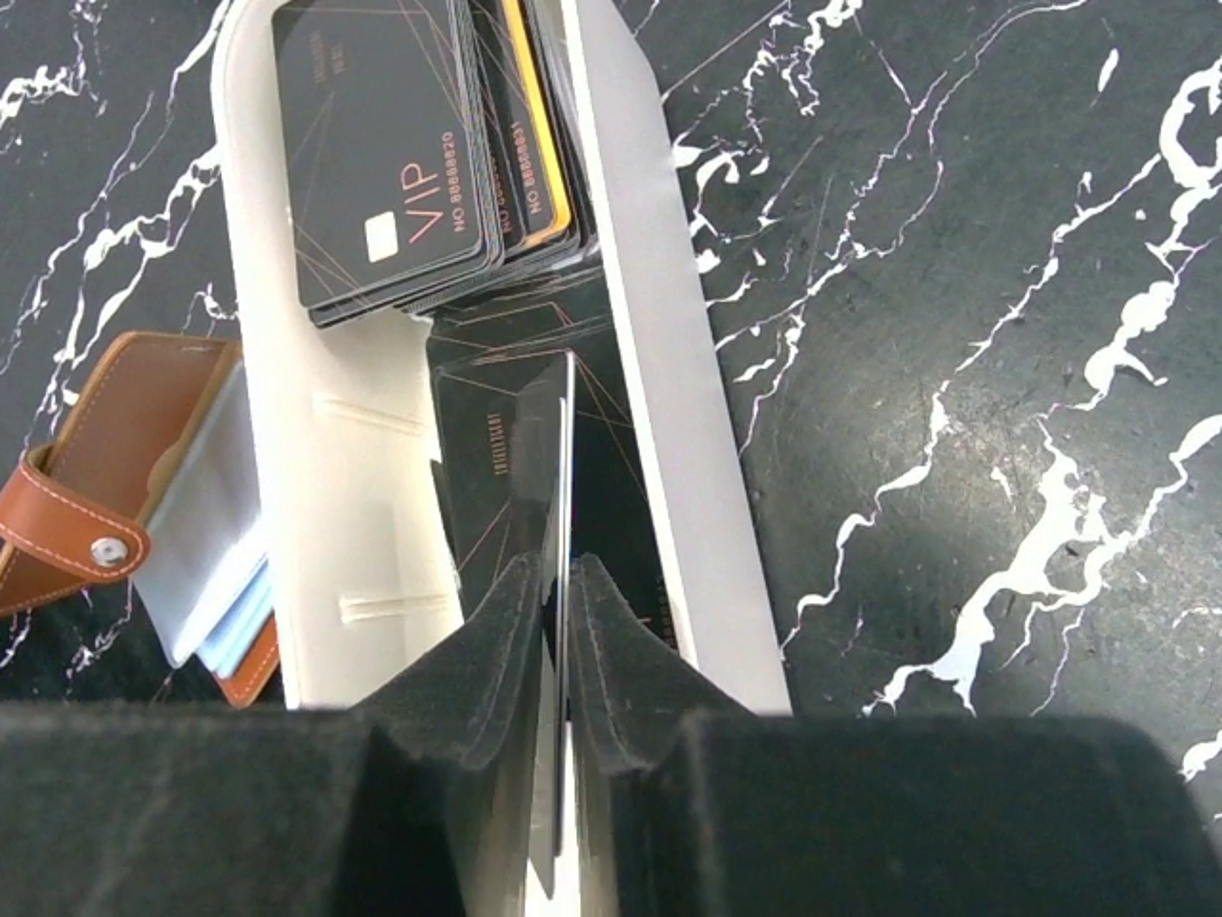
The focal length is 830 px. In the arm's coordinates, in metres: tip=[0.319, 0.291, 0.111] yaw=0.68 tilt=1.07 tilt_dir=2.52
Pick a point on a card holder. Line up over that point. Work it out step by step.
Card holder: at (75, 505)
Going straight down, the gripper lands at: (693, 574)
Gap right in the picture ≈ -0.158 m
Gap up in the picture ≈ 0.020 m
Picture right, in the arm's axes = (cos(yaw), sin(yaw)) = (cos(0.68), sin(0.68)) = (0.778, 0.629)
Picture up, in the arm's axes = (-sin(yaw), cos(yaw)) = (-0.629, 0.778)
Move = gap right · picture right + gap up · picture up = -0.158 · (0.778, 0.629) + 0.020 · (-0.629, 0.778) = (-0.136, -0.084) m
New position = tip + move = (0.319, 0.291) + (-0.136, -0.084) = (0.183, 0.207) m
Length of the move = √((-0.136)² + (-0.084)²) = 0.160 m
Lined up before moving (within 0.02 m)? 0.160 ≥ 0.02, so no
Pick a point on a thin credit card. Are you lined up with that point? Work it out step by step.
Thin credit card: at (379, 81)
Going straight down, the gripper lands at: (693, 574)
Gap right in the picture ≈ -0.055 m
Gap up in the picture ≈ 0.121 m
Picture right, in the arm's axes = (cos(yaw), sin(yaw)) = (cos(0.68), sin(0.68)) = (0.778, 0.629)
Picture up, in the arm's axes = (-sin(yaw), cos(yaw)) = (-0.629, 0.778)
Move = gap right · picture right + gap up · picture up = -0.055 · (0.778, 0.629) + 0.121 · (-0.629, 0.778) = (-0.119, 0.060) m
New position = tip + move = (0.319, 0.291) + (-0.119, 0.060) = (0.200, 0.351) m
Length of the move = √((-0.119)² + 0.060²) = 0.133 m
Lined up (within 0.02 m)? 0.133 ≥ 0.02, so no
